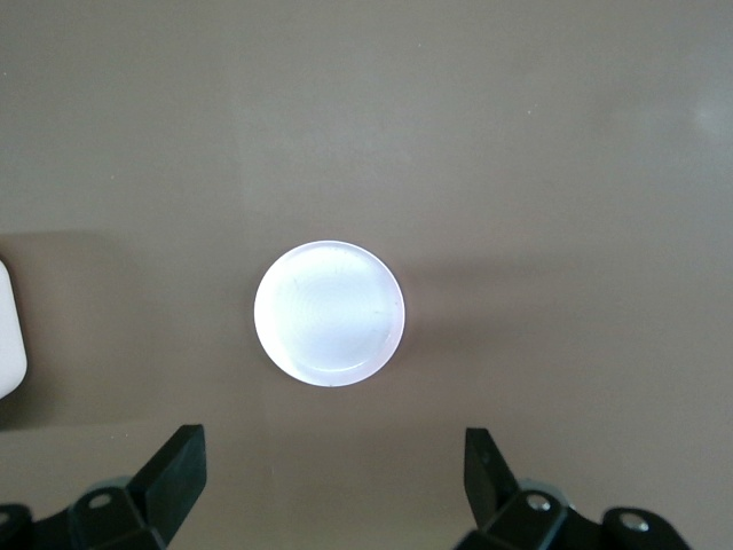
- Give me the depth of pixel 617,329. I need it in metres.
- Approximately 0.566 metres
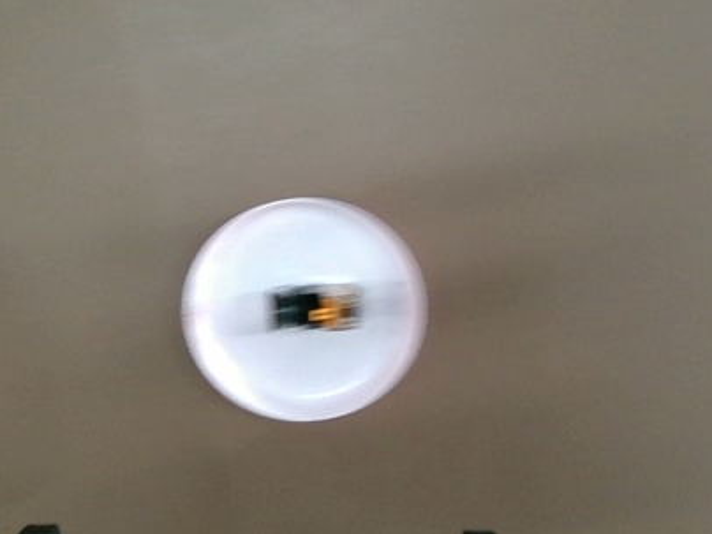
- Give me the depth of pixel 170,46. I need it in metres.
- Approximately 0.509 metres
